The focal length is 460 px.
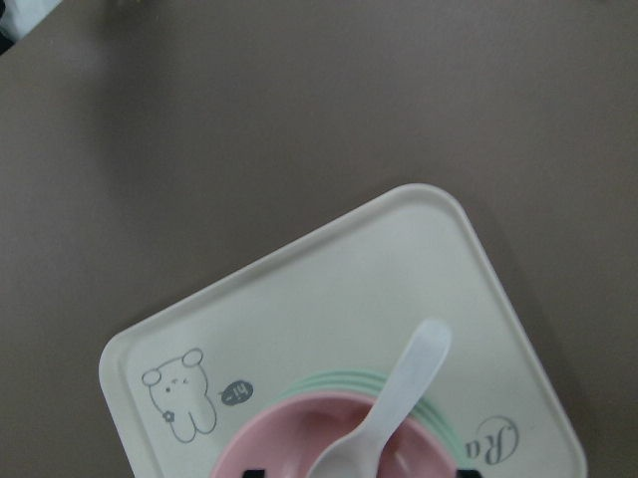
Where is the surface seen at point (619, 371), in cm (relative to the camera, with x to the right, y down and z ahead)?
(17.7, 8.0, 27.2)

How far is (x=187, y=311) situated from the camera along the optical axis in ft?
1.165

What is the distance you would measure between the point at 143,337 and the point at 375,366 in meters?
0.186

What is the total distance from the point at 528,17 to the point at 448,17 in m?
0.050

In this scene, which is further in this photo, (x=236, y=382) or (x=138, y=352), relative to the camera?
(x=138, y=352)

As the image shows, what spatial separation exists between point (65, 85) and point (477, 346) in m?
0.393

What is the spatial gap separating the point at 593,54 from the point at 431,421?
0.784 ft

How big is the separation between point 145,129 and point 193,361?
0.621 ft

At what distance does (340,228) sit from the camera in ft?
1.050

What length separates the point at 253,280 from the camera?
1.116ft

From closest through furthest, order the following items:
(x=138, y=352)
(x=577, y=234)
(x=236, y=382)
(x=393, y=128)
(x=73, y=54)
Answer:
(x=577, y=234), (x=393, y=128), (x=236, y=382), (x=138, y=352), (x=73, y=54)

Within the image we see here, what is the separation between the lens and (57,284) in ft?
1.297

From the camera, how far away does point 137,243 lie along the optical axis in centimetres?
37.2

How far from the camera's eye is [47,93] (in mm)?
405

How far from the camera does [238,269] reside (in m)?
0.345

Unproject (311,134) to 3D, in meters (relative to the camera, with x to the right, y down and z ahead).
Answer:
(-0.006, -0.074, 0.331)

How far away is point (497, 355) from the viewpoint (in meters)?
0.289

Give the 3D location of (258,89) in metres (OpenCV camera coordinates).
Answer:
(-0.046, -0.111, 0.345)

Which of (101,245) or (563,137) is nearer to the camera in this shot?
(563,137)

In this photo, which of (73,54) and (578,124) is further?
(73,54)

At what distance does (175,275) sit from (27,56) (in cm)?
25.0

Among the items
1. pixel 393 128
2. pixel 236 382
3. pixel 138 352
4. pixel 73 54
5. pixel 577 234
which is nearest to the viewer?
pixel 577 234

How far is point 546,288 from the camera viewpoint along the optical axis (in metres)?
0.285
